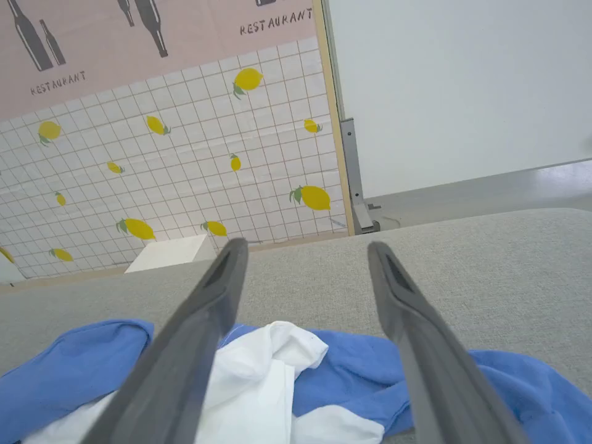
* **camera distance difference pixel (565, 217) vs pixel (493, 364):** 18.9 cm
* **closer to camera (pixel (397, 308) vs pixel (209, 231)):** pixel (397, 308)
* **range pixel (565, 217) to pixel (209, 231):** 86.5 cm
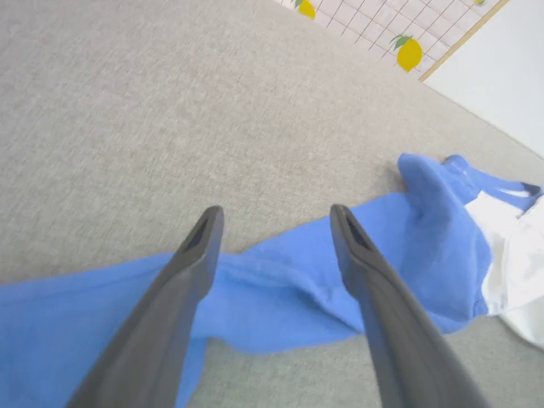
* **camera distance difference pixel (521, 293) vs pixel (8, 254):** 9.4 cm
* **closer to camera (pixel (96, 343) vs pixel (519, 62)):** pixel (96, 343)
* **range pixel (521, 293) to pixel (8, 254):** 34.5 cm
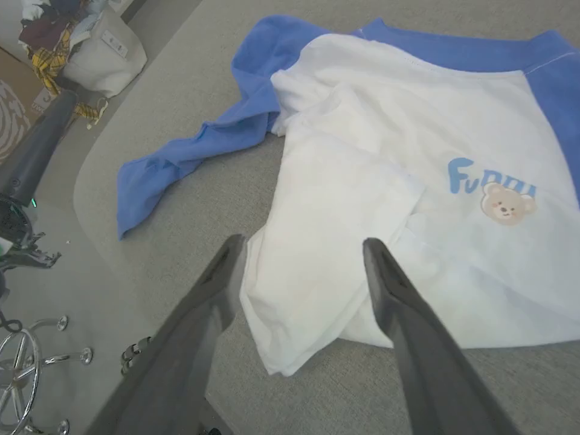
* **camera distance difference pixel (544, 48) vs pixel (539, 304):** 4.5 cm
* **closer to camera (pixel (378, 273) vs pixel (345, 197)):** pixel (378, 273)
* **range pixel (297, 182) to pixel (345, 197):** 3.3 cm
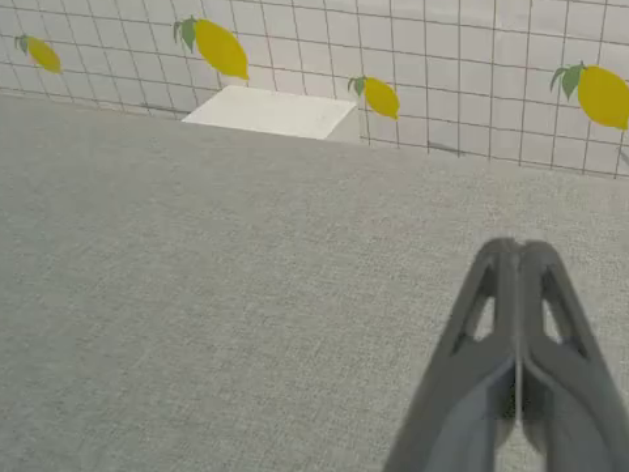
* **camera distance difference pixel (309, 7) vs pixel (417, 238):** 57.9 cm
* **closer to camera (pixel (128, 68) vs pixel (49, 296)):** pixel (49, 296)
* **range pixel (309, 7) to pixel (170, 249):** 65.2 cm
